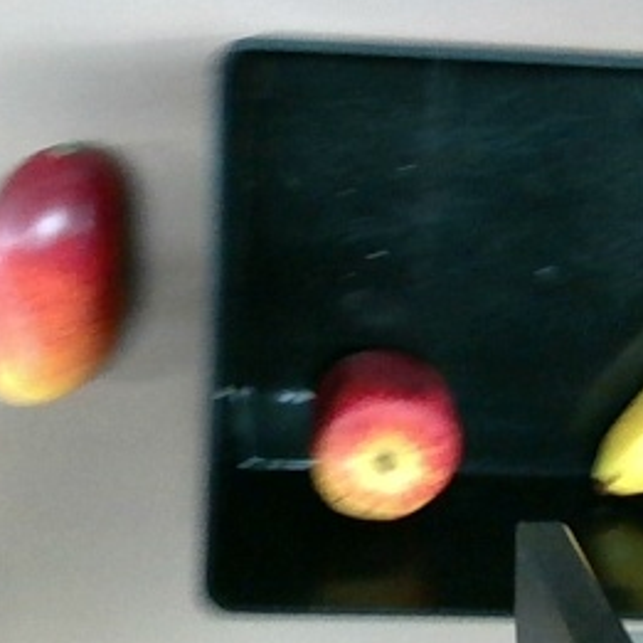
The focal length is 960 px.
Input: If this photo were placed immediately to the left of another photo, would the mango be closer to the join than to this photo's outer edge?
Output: no
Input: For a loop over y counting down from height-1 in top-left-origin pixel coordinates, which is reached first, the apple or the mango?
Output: the apple
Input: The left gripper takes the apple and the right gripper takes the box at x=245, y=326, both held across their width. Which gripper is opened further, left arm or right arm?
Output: right arm
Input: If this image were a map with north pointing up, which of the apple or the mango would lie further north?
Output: the mango
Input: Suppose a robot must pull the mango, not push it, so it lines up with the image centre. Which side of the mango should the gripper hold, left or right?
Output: right
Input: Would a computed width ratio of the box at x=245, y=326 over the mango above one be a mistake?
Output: no
